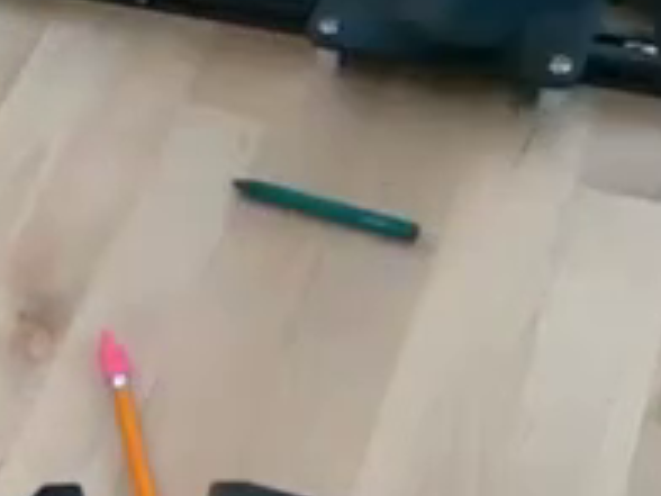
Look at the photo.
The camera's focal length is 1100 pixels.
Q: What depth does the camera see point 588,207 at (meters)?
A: 0.521 m
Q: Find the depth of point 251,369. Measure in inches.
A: 18.7 in
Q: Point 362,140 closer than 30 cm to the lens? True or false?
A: false
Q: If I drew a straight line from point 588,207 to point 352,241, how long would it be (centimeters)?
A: 10.1 cm
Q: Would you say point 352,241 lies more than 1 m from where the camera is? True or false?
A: false
